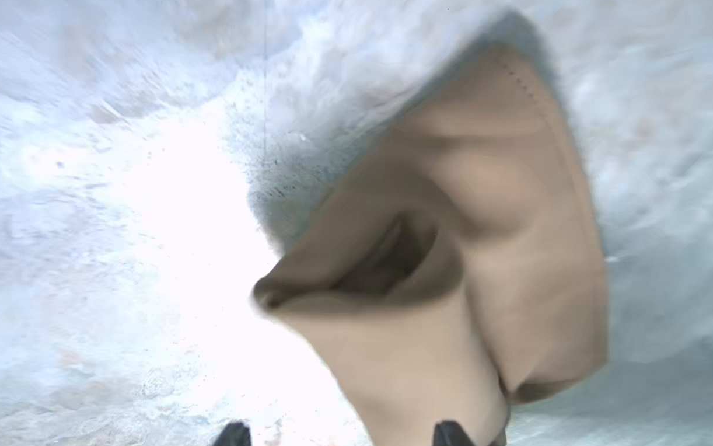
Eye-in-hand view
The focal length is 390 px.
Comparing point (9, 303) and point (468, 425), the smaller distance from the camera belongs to point (9, 303).
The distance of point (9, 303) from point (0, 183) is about 5.3 cm.
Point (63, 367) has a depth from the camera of 17.5 cm.
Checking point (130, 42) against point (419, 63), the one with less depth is point (130, 42).
